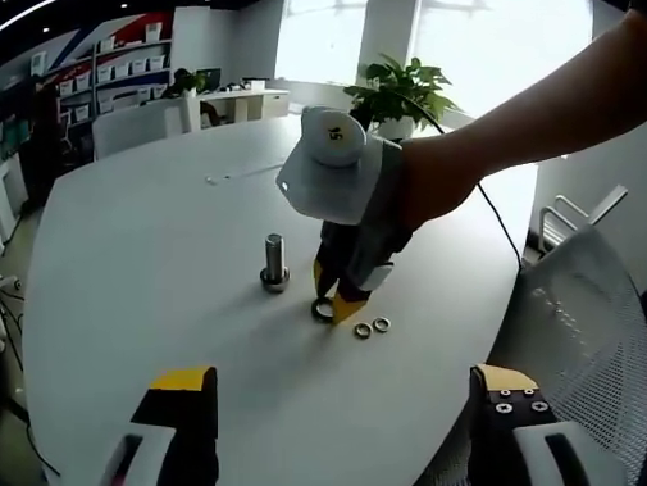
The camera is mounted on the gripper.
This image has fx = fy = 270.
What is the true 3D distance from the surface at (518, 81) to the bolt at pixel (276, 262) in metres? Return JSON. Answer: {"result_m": 2.75}
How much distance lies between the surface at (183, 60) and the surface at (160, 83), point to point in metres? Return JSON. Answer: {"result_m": 0.59}
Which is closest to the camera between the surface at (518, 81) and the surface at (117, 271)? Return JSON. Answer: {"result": "surface at (117, 271)"}
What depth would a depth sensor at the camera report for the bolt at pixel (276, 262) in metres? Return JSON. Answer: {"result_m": 0.29}
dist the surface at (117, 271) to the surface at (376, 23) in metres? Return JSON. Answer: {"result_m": 3.38}
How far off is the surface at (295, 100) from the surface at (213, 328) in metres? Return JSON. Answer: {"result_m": 4.14}
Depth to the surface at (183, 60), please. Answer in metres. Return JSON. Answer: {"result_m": 3.66}
